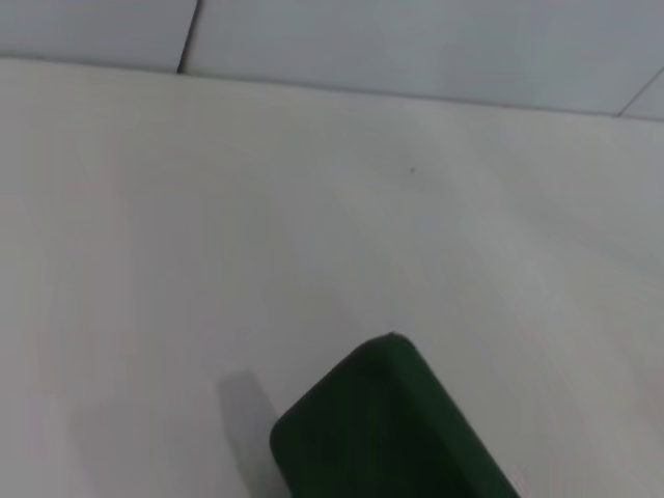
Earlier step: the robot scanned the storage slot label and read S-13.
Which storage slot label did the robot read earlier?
S-13
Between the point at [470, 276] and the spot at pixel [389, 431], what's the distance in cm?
18.1 cm
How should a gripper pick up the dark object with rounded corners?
Line the gripper up with its flat, parallel sides and close gently.
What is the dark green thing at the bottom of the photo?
A block-like object with rounded corners
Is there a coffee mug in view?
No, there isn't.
